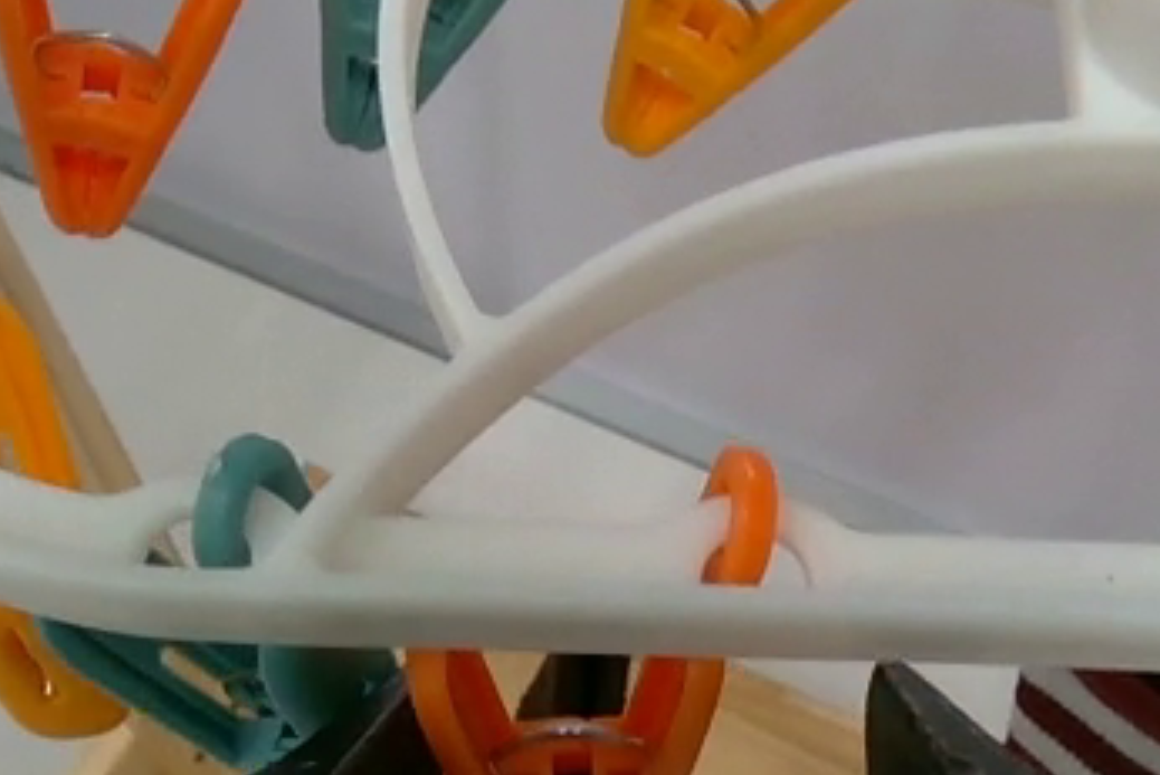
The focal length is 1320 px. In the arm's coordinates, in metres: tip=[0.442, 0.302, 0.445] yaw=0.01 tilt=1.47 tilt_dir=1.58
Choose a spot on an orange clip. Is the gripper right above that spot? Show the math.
Orange clip: at (98, 98)
Where the gripper would land: (651, 682)
Gap right in the image ≈ -0.077 m
Gap up in the image ≈ 0.078 m
Image right, in the arm's axes = (cos(yaw), sin(yaw)) = (cos(0.01), sin(0.01)) = (1.000, 0.010)
Image up, in the arm's axes = (-sin(yaw), cos(yaw)) = (-0.010, 1.000)
Move = gap right * image right + gap up * image up = -0.077 * (1.000, 0.010) + 0.078 * (-0.010, 1.000) = (-0.078, 0.077) m
Target = tip + move = (0.442, 0.302) + (-0.078, 0.077) = (0.364, 0.379) m
Length of the move = sqrt((-0.078)^2 + 0.077^2) = 0.110 m
Lined up (within 0.02 m)? 0.110 >= 0.02, so no
